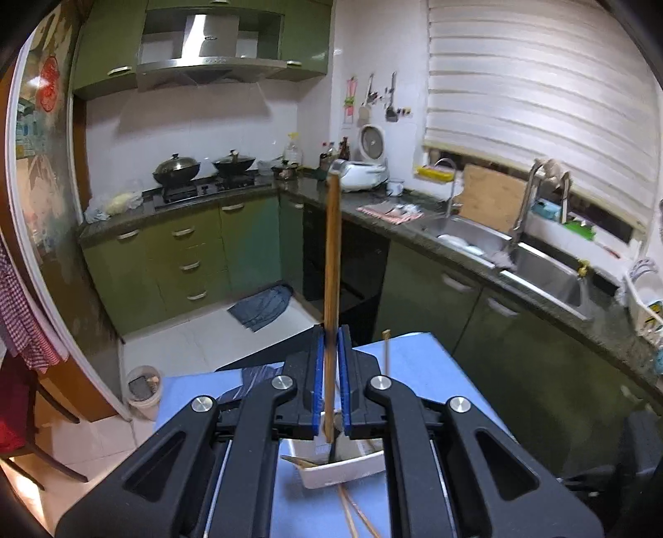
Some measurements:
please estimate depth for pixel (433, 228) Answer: 1.0 m.
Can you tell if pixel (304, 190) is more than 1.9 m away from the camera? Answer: No.
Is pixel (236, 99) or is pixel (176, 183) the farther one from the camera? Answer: Pixel (236, 99).
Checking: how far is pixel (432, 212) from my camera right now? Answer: 1.2 m.
